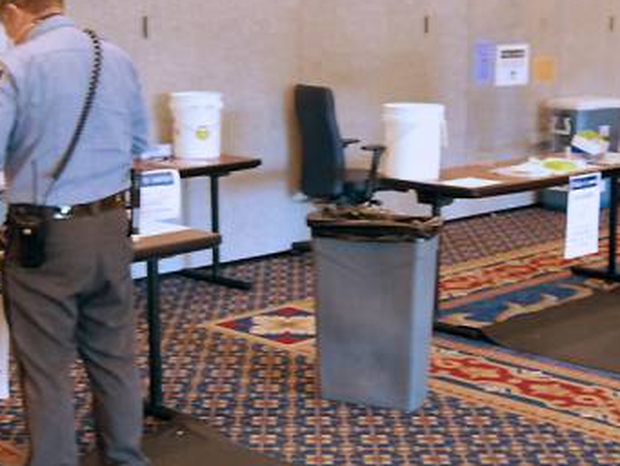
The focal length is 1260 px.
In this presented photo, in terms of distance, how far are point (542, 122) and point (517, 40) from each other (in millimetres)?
695

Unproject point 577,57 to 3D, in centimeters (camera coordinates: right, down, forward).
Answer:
(196, -129, 918)

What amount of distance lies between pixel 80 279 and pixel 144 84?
3.11 metres

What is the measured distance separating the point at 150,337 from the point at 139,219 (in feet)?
1.39

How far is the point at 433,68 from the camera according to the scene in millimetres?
8008

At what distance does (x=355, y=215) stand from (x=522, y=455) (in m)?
1.05

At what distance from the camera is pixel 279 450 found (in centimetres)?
407

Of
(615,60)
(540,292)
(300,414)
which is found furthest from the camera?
(615,60)

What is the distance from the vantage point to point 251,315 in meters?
5.84

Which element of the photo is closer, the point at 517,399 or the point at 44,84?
the point at 44,84

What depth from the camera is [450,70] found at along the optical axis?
8.13 m

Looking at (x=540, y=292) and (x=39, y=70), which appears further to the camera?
(x=540, y=292)

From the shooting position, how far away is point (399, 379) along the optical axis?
14.6ft

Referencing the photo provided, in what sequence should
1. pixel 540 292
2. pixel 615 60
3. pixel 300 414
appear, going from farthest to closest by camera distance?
pixel 615 60 > pixel 540 292 > pixel 300 414

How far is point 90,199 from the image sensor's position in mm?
3333

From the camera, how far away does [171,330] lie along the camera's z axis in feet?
18.3

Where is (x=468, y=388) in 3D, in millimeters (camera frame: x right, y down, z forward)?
(595, 584, 4744)

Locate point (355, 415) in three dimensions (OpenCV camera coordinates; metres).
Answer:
(0.16, 0.64, 4.42)

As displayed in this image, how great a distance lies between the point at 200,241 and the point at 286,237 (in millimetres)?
3187

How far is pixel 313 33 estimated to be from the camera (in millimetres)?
7209

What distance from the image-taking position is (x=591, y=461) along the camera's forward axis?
398 cm

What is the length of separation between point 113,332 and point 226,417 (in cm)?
100

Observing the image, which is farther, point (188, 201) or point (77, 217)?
point (188, 201)
